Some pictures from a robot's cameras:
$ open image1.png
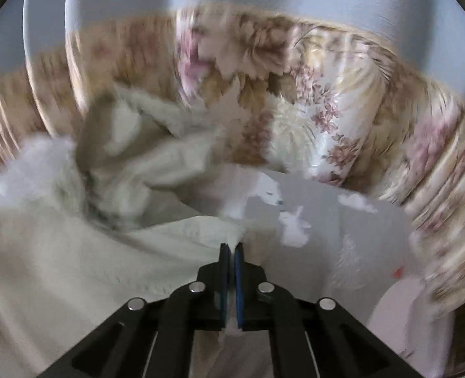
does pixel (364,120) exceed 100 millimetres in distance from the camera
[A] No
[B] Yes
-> [B]
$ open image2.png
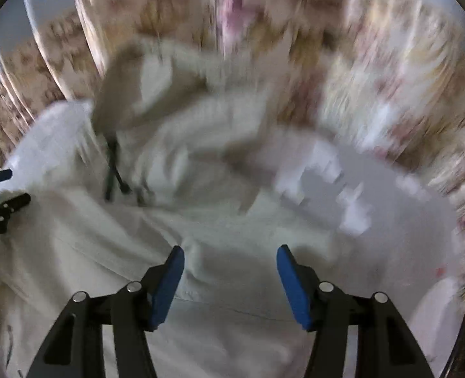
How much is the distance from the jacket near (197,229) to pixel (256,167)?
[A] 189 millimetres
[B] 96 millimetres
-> [B]
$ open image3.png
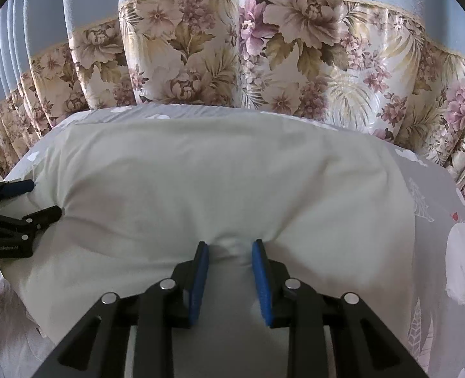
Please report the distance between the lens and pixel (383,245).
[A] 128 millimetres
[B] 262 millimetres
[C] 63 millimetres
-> [A]
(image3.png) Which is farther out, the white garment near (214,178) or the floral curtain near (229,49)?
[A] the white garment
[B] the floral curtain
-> [B]
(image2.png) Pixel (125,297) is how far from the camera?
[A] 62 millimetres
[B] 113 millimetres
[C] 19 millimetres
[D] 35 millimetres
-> [A]
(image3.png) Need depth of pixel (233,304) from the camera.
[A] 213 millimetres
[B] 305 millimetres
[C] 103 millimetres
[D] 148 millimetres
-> [C]
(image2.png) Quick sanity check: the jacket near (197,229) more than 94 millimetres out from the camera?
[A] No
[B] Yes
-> [B]
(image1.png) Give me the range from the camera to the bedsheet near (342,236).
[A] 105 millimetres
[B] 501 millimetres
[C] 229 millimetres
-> [C]
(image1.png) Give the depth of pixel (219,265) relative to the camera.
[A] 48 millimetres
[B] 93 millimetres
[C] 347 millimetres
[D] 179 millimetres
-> [B]
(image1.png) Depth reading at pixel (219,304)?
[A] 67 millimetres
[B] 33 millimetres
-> [A]
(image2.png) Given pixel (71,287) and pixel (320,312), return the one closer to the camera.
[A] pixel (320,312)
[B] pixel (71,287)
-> [A]
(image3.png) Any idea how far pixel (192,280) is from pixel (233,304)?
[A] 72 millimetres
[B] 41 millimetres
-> [B]
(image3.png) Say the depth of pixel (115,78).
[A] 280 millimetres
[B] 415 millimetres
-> [B]
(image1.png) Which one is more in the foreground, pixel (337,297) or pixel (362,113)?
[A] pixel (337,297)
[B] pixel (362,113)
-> [A]
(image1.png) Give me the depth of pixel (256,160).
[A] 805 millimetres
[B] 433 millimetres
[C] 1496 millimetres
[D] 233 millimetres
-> [B]
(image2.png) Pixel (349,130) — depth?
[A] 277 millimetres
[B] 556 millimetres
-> [A]
